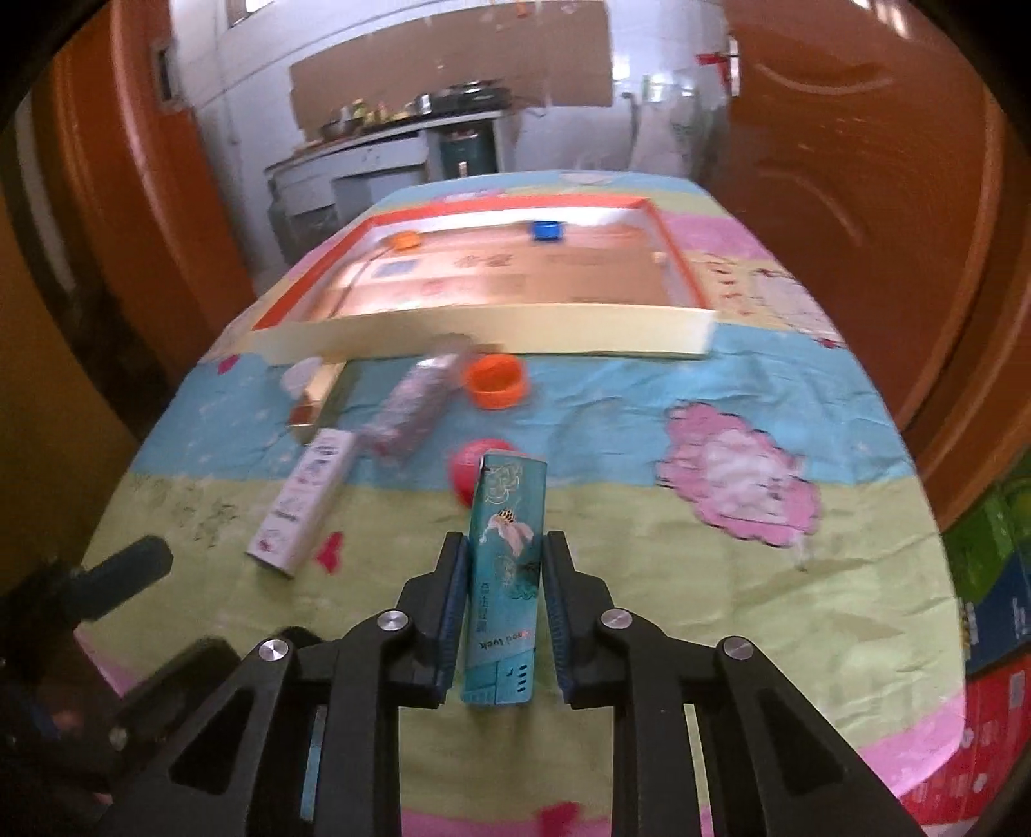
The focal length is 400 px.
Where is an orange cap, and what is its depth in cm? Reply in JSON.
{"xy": [495, 382], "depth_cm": 19.8}
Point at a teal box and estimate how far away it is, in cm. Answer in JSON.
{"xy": [506, 527], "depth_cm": 11.7}
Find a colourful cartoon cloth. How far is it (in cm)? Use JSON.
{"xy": [742, 489], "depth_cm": 15.0}
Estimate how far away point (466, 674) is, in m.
0.105
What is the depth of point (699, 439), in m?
0.169
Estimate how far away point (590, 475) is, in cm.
16.4
